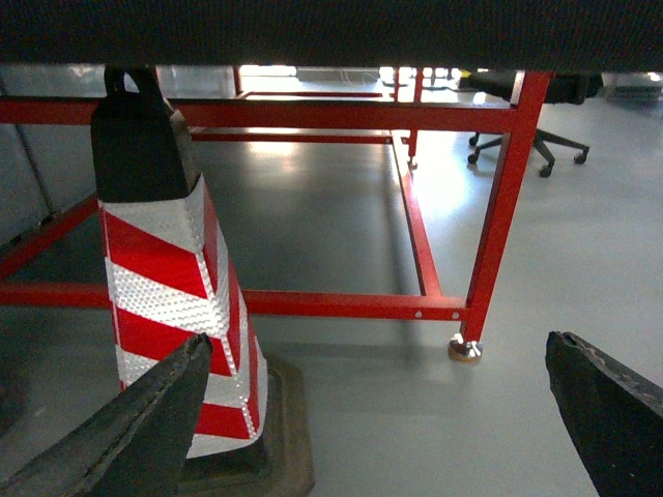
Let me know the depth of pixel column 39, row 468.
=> Approx. 6.0cm.
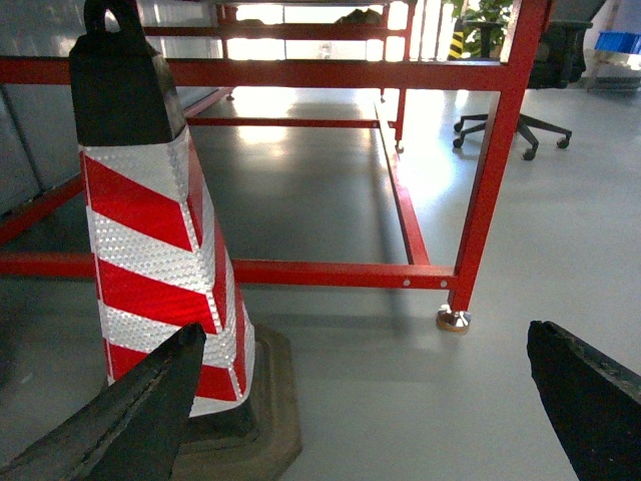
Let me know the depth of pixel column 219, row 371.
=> Approx. 58.9cm.
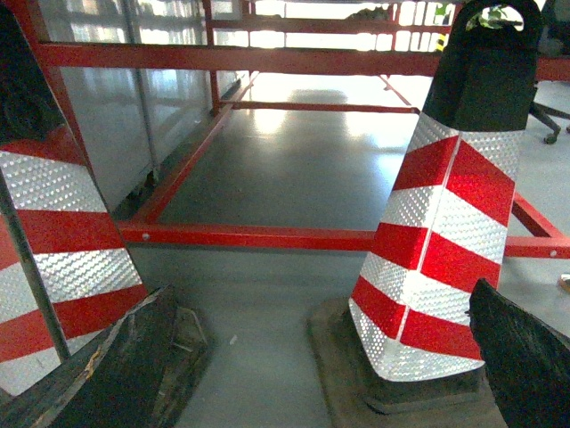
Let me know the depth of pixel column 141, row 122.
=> Approx. 119.3cm.
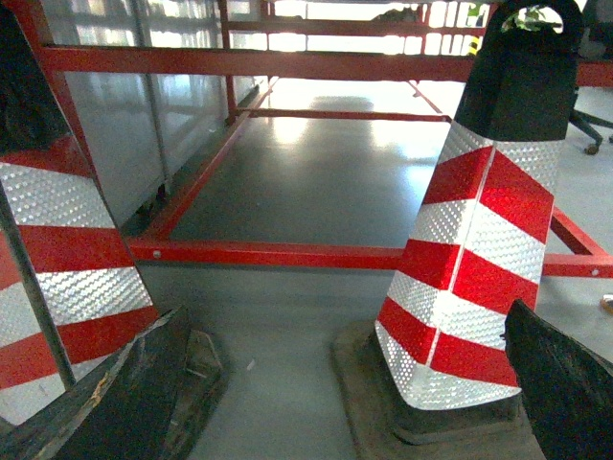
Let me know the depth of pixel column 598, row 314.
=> Approx. 94.3cm.
